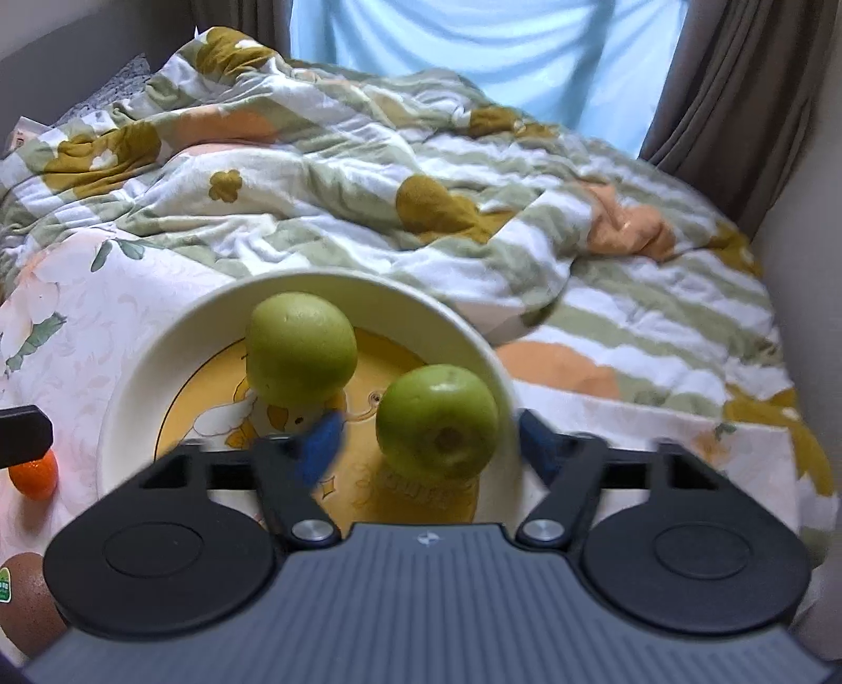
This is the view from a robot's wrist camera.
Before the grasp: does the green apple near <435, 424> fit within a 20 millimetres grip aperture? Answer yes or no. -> no
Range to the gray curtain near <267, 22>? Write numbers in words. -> nine hundred seventy-four millimetres
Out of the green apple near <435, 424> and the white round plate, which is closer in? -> the green apple
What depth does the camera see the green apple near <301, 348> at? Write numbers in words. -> one hundred fifty-eight millimetres
